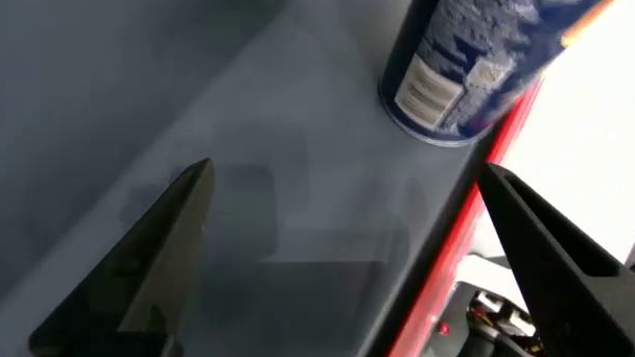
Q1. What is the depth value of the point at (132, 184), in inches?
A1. I'd say 6.4 in.

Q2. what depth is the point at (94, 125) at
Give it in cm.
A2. It's roughly 17.3 cm from the lens.

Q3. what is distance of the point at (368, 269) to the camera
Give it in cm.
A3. The depth is 14.9 cm.

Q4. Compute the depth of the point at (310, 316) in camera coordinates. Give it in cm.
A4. Roughly 14.2 cm.

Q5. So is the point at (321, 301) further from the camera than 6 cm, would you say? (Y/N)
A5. Y

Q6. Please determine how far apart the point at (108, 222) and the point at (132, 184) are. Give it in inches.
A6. 0.8 in or so.

